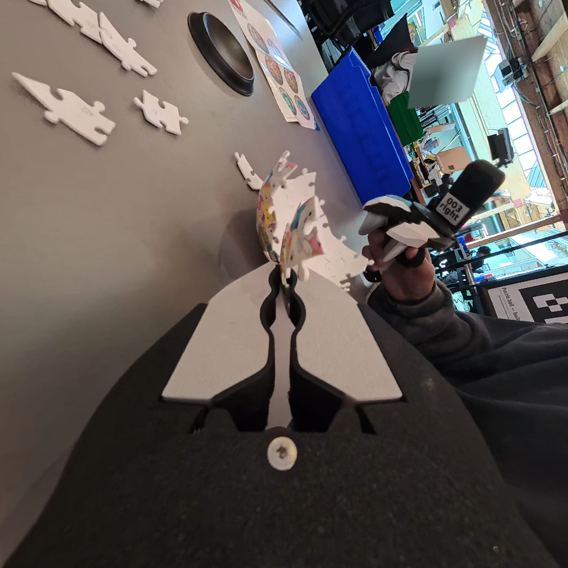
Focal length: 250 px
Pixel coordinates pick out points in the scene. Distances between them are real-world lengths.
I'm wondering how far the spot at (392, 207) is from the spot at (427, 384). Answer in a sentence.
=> From the spot at (427, 384) to the spot at (392, 207) it is 0.288 m.
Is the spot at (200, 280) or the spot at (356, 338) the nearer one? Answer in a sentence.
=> Of the spot at (200, 280) and the spot at (356, 338), the lower depth value goes to the spot at (356, 338).
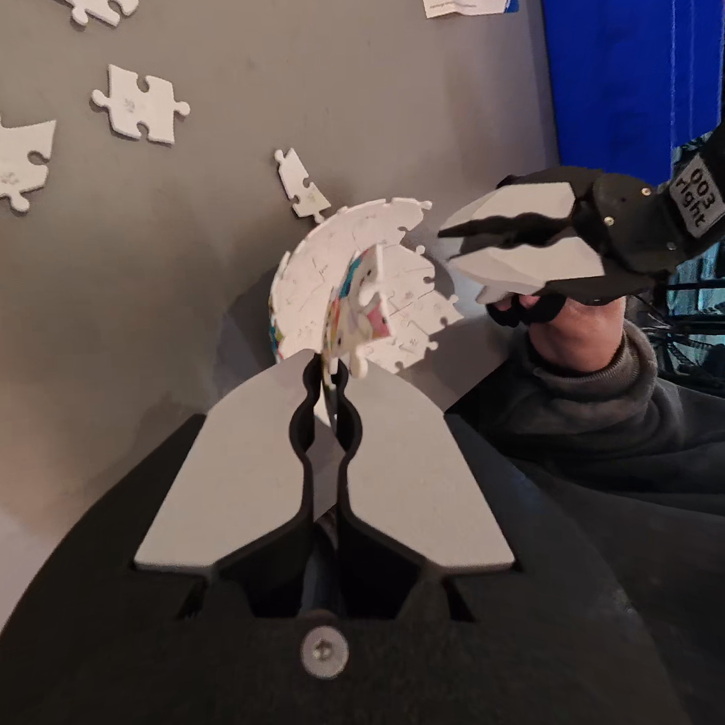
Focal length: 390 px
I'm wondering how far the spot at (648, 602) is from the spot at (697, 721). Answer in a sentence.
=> From the spot at (697, 721) to the spot at (648, 602) it is 0.062 m.
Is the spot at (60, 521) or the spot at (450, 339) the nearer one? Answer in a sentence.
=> Of the spot at (60, 521) and the spot at (450, 339), the lower depth value goes to the spot at (60, 521).
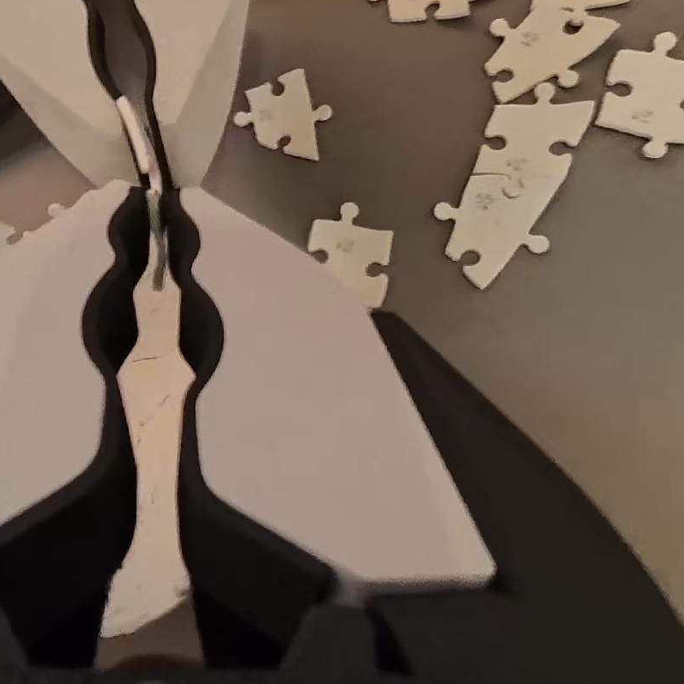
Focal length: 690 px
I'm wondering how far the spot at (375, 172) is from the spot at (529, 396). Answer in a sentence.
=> From the spot at (529, 396) to the spot at (375, 172) it is 0.087 m.
